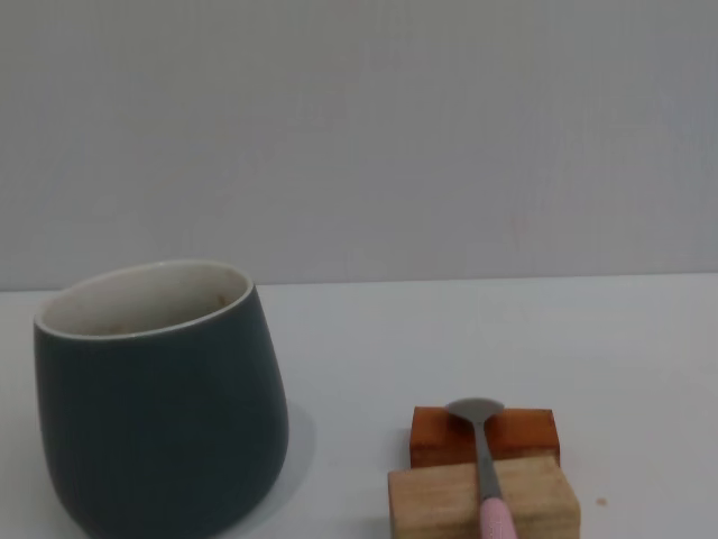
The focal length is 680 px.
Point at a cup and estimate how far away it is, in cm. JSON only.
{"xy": [158, 417], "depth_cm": 23.7}
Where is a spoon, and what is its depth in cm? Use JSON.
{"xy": [485, 450], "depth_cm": 26.5}
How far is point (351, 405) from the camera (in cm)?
34.5
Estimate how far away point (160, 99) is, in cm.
46.2
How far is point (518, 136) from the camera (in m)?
0.456
